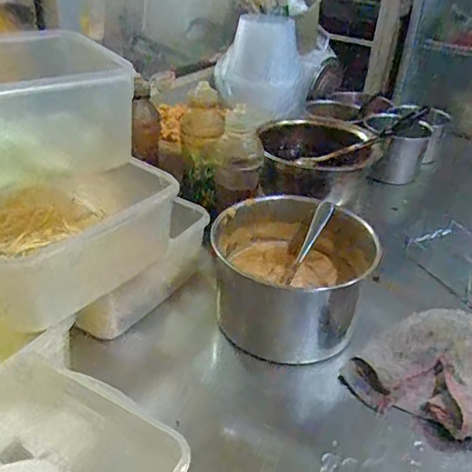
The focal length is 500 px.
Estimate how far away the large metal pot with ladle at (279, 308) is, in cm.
63.2
